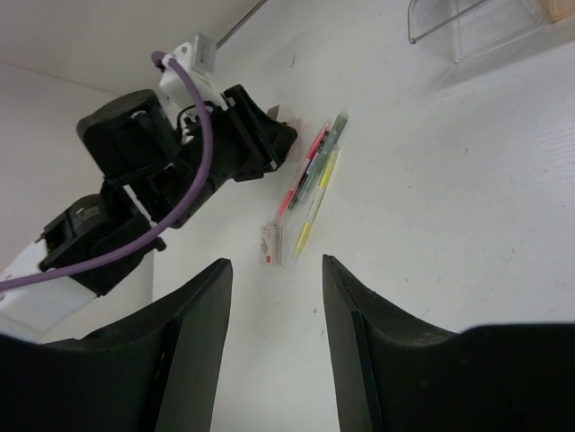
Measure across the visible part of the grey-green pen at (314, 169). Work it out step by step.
Real size ≈ 12.0 cm
Opposite edges: (299, 200), (344, 114)
Size in pixels = √((344 - 299)² + (200 - 114)²) = 97 px
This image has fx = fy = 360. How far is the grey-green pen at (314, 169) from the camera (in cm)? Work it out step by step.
Depth = focal length · real size / size in pixels = 360 · 12.0 / 97 = 44.5 cm
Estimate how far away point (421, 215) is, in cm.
33.5
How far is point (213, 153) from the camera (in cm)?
34.9
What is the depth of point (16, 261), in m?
0.30
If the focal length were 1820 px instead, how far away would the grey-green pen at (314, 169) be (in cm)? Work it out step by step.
Depth = focal length · real size / size in pixels = 1820 · 12.0 / 97 = 225.2 cm
